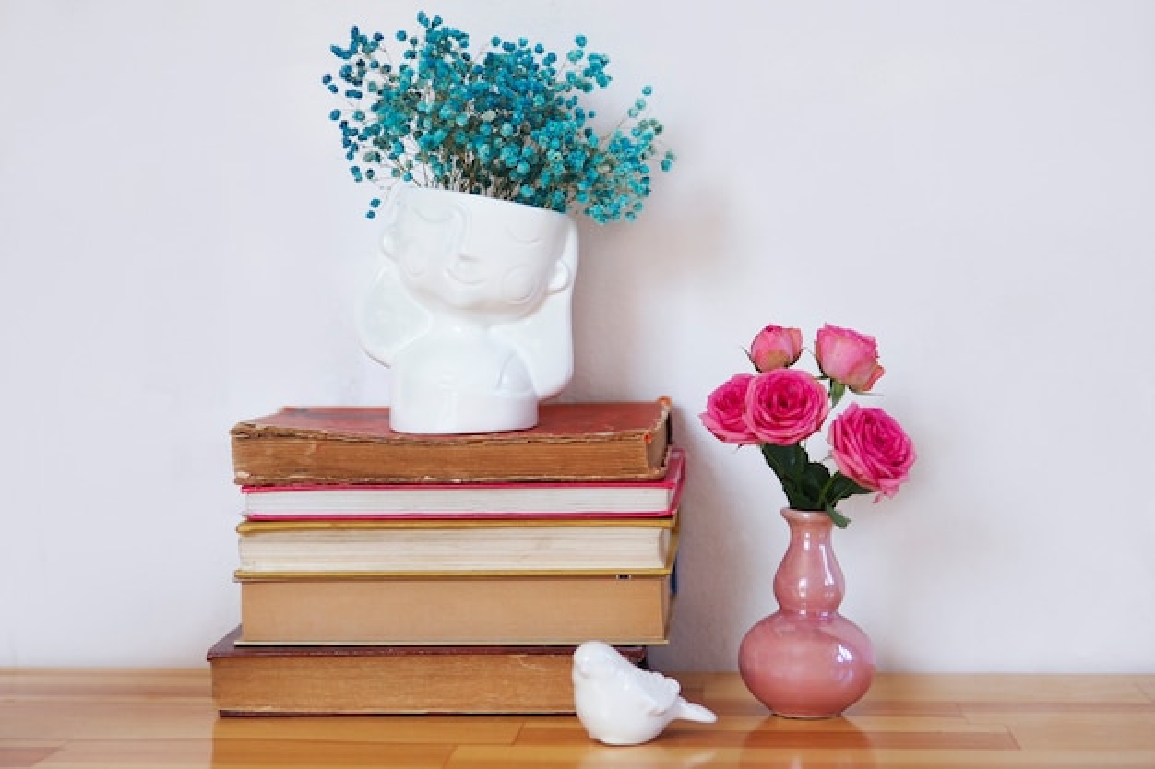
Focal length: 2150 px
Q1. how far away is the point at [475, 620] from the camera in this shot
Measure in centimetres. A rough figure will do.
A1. 107 centimetres.

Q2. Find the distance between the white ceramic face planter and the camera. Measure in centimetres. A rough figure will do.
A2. 110 centimetres.

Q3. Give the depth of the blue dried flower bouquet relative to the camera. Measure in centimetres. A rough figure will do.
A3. 110 centimetres.

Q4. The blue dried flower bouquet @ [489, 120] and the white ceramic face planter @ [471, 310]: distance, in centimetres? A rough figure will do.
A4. 10 centimetres.

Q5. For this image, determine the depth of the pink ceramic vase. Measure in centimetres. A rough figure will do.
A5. 106 centimetres.

